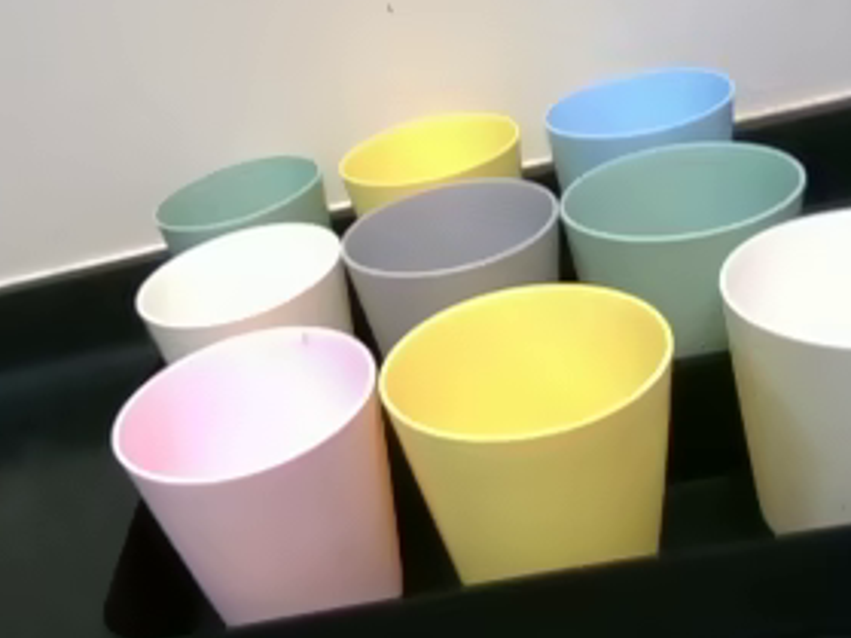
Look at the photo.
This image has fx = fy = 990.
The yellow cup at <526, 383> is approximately 3 inches in width.
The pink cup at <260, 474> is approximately 3 inches in width.
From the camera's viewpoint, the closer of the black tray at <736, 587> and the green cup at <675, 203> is the black tray.
